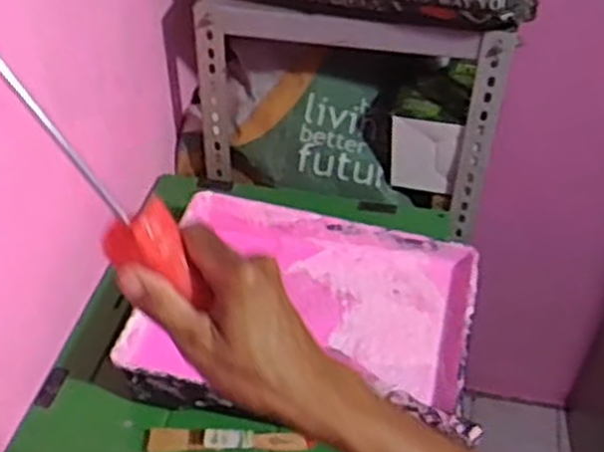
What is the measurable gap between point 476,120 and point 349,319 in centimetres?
32.2

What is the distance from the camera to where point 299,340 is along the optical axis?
1.411ft

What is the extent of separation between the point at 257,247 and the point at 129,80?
0.27 m

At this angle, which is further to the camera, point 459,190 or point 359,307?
point 459,190

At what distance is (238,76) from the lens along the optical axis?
1176 mm

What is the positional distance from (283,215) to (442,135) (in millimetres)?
250

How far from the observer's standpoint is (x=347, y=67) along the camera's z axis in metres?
1.16

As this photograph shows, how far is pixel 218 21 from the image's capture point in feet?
3.36

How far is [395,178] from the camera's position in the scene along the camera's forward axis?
45.41 inches

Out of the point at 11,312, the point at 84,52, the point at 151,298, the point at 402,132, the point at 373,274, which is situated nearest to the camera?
the point at 151,298

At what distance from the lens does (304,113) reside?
1.13m

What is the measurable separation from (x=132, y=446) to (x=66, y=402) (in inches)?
3.82

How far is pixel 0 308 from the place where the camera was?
30.23 inches

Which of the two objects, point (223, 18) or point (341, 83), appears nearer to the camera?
point (223, 18)

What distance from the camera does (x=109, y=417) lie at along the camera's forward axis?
0.86 meters

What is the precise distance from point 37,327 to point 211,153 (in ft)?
1.34

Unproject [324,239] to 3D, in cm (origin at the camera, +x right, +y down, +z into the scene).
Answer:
(2.8, 1.7, 99.4)

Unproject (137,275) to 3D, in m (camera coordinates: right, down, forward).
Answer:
(-0.086, 0.026, 0.415)

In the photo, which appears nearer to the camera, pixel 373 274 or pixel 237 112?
pixel 373 274

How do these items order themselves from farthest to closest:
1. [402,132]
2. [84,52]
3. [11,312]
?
[402,132] > [84,52] > [11,312]

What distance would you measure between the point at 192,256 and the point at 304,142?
0.73 metres

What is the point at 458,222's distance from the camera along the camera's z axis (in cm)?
115.3

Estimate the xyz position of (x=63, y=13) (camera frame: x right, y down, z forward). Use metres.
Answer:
(-0.246, -0.219, 0.817)
